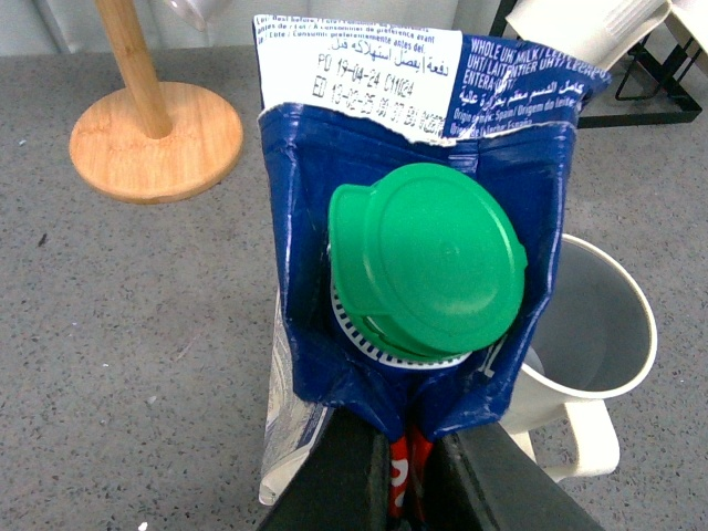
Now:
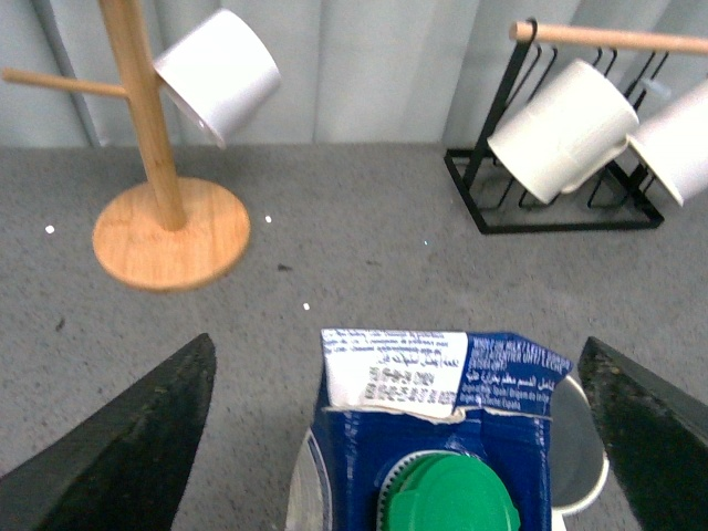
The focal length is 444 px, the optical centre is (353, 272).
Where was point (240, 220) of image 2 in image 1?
[231, 124]
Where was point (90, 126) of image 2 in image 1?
[54, 27]
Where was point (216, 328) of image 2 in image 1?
[212, 237]
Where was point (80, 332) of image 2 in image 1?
[64, 247]
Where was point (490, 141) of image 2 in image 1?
[509, 17]
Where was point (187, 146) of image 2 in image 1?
[167, 50]
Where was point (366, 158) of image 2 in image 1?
hidden
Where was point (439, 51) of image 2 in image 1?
out of view
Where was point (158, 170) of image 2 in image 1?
[131, 60]
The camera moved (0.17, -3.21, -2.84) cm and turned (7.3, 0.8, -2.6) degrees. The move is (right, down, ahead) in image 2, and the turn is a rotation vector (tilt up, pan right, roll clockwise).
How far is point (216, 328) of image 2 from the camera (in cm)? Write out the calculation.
Same point in image 1: (212, 237)
Lens distortion: small
With the camera's turn undone = (212, 237) rotated by (-7.3, -0.8, 2.6) degrees = (206, 287)
Shift in y = 287 - 328 = -41 px
Pixels from centre = 287 - 272 = 15 px
Depth = (focal length * move down - pixels from centre * move ahead) / shift = (444 * (-3.21) - 15 * (-2.84)) / (-41) = (-1425.24 - (-42.6)) / (-41) = -1382.64 / (-41) = 33.7 cm
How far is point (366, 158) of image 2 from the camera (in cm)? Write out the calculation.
Same point in image 1: hidden, so can't triangulate
Depth ≈ 50.9 cm
